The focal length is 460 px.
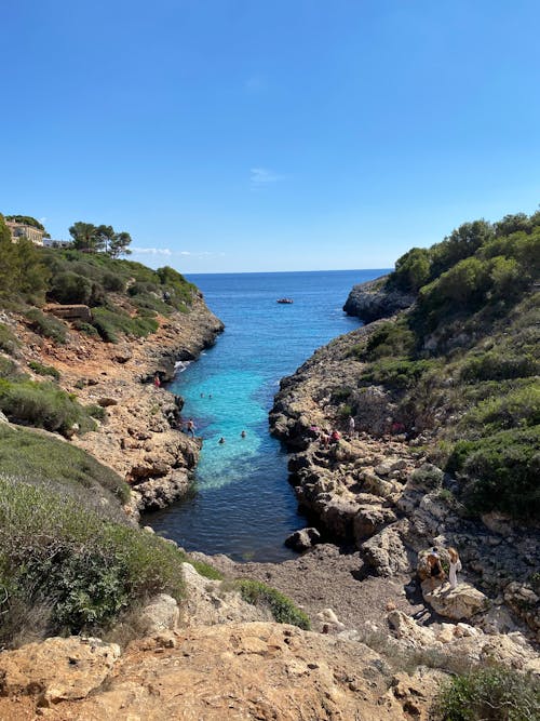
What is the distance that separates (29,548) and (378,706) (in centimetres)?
484

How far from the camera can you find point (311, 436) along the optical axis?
79.0 ft

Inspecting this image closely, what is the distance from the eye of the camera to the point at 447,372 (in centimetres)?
2362

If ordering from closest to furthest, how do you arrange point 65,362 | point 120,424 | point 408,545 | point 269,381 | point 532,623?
point 532,623
point 408,545
point 120,424
point 65,362
point 269,381

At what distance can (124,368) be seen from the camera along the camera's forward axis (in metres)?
34.8

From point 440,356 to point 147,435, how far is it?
17.5 meters

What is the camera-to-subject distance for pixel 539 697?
5004 millimetres

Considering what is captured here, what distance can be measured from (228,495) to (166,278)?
55474 millimetres

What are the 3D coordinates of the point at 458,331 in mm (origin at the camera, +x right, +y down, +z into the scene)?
(11716, -1813, 28734)

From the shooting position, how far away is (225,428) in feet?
89.8

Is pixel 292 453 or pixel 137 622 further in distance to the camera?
pixel 292 453

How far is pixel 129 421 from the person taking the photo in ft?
76.3

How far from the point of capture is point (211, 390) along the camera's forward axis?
117ft

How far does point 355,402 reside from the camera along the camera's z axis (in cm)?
2616

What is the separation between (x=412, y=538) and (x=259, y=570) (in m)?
4.70

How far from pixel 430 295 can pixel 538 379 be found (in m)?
19.5

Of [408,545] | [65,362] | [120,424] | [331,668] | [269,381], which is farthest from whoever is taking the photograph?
[269,381]

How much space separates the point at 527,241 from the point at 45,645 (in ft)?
107

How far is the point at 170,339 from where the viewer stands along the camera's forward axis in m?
46.5

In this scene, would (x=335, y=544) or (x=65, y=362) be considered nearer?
(x=335, y=544)

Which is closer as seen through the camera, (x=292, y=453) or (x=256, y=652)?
(x=256, y=652)

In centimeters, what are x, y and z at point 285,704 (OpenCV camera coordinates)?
(17, 374, 504)

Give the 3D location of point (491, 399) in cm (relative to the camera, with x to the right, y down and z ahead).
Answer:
(907, 159, 1889)
